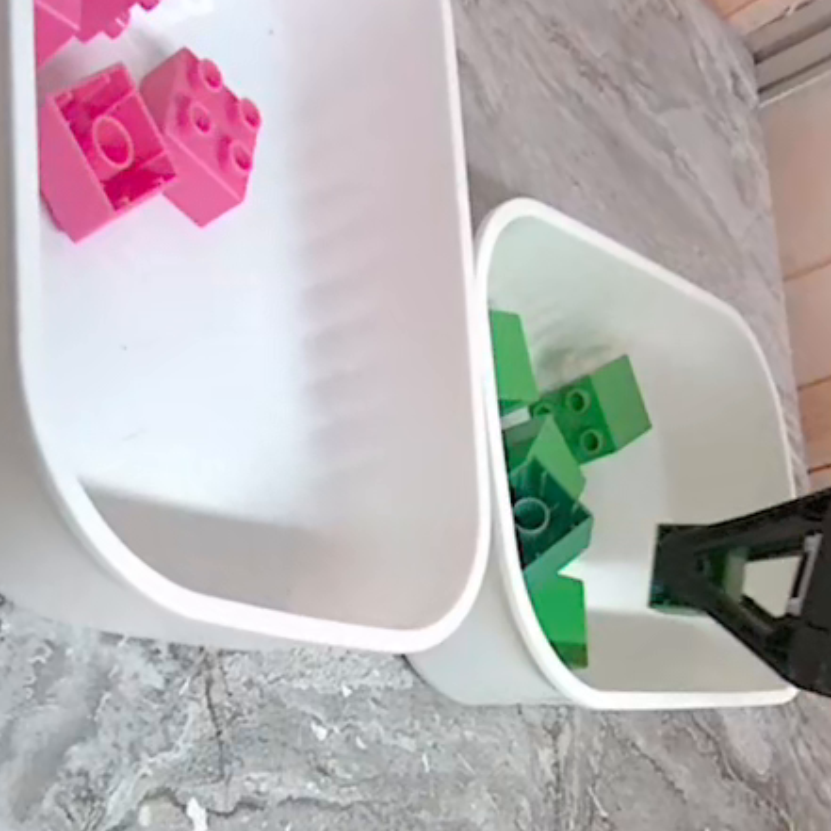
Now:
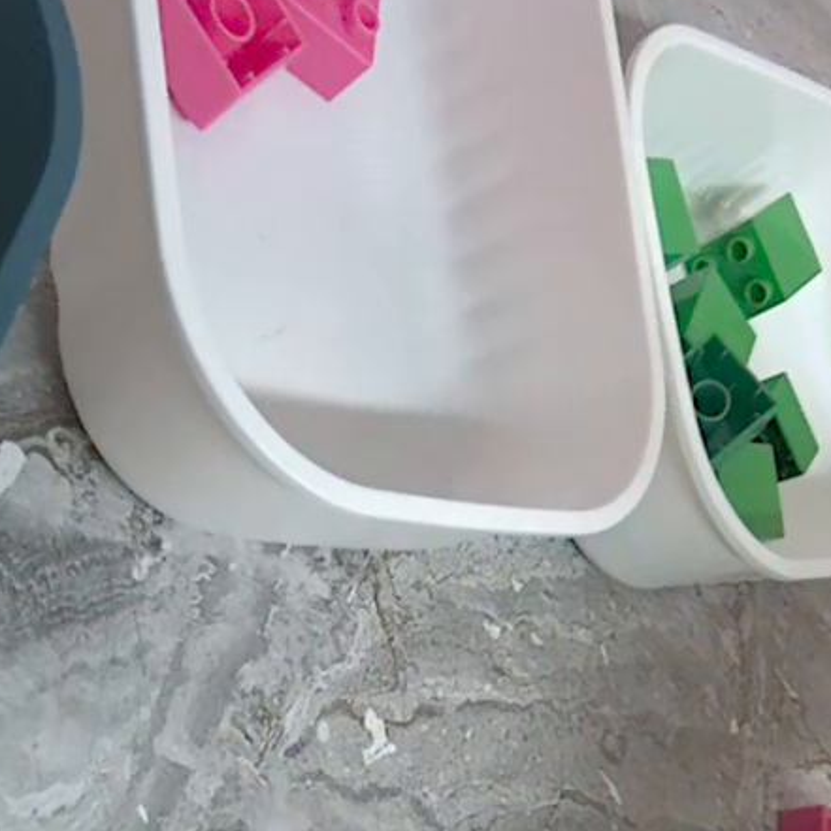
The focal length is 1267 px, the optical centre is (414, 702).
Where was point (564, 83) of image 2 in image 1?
[421, 233]
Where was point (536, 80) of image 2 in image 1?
[395, 230]
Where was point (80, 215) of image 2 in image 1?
out of view
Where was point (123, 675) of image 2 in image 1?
out of view
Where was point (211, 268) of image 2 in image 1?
[73, 369]
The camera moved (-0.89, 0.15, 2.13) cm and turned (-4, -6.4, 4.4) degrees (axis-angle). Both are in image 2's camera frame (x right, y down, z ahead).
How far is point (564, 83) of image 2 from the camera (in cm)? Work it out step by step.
Same point in image 1: (421, 233)
Lens distortion: small, but non-square pixels can throw off triangulation
Depth ≈ 36.6 cm
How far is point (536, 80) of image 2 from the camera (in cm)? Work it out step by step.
Same point in image 1: (395, 230)
Lens distortion: small, but non-square pixels can throw off triangulation
Depth ≈ 37.2 cm
